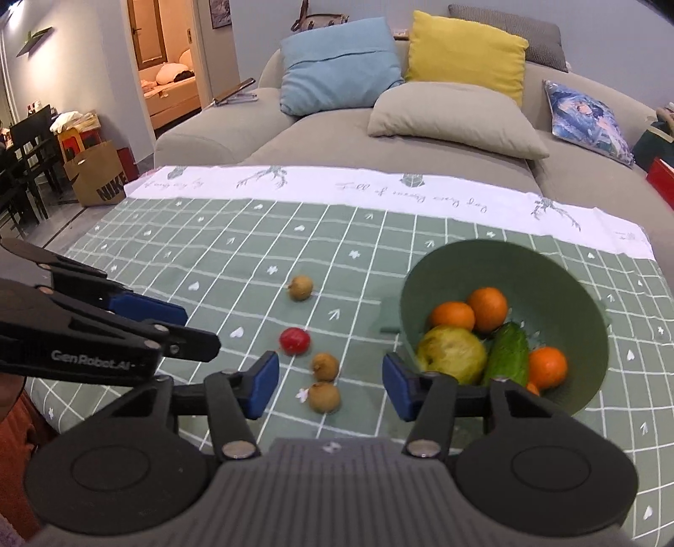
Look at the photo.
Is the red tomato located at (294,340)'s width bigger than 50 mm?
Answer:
nope
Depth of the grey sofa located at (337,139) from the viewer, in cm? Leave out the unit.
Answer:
72.7
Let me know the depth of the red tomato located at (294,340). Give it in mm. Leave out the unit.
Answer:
295
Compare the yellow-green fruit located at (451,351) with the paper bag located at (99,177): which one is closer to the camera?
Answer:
yellow-green fruit
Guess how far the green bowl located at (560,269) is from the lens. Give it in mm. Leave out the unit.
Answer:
255
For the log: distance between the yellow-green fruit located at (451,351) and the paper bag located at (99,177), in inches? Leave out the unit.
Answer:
81.4
